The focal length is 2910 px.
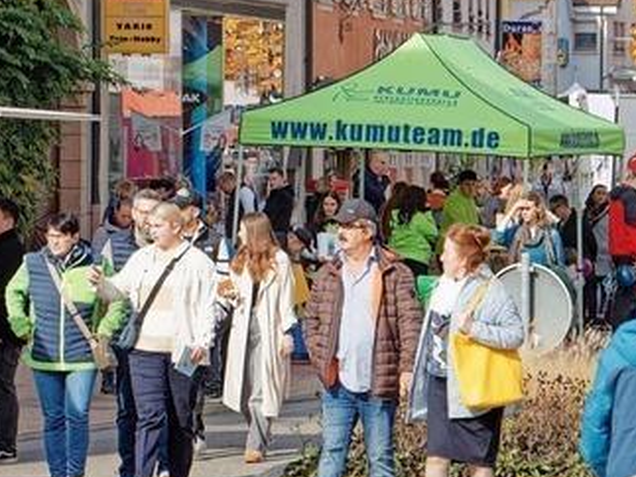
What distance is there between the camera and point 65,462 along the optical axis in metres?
16.0

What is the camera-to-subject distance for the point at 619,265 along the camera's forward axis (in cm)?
2990

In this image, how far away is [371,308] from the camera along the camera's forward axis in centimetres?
1418

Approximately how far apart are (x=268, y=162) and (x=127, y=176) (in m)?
5.34

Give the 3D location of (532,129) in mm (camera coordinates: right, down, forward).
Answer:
(1774, -903, 24040)

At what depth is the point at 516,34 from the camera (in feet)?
219

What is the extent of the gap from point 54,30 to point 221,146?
8.60 metres

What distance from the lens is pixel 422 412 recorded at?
14007 millimetres

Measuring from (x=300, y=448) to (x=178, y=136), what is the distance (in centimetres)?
1571

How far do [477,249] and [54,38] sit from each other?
46.4 ft

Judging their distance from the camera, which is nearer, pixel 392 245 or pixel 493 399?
pixel 493 399

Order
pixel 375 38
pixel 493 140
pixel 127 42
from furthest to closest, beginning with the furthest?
pixel 375 38
pixel 127 42
pixel 493 140

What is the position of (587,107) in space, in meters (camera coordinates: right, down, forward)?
(4.03, -1.96, 43.44)

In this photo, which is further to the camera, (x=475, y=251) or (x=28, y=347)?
(x=28, y=347)

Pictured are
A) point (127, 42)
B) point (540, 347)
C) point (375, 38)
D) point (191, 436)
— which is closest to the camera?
point (191, 436)

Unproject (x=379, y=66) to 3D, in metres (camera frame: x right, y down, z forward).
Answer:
(0.52, -1.48, 25.03)

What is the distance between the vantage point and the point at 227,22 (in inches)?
1467

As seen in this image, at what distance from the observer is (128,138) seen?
33.1m

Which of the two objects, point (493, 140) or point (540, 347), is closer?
point (540, 347)

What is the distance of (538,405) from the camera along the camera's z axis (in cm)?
1769

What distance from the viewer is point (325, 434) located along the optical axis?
46.7ft

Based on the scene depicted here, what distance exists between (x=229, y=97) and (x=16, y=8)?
10.5m

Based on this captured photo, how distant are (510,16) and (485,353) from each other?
6522 cm
